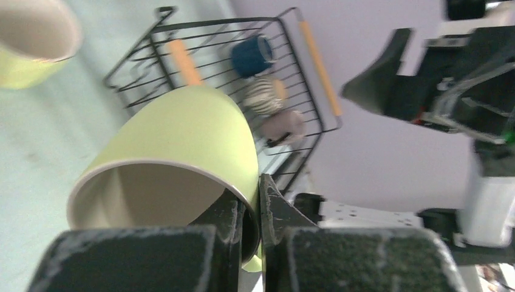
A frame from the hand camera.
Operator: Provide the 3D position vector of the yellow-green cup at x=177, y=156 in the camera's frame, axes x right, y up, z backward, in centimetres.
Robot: [-2.8, -0.3, -9.0]
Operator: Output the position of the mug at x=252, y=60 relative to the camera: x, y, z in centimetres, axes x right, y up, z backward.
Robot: [-1.4, 20.6, -62.1]
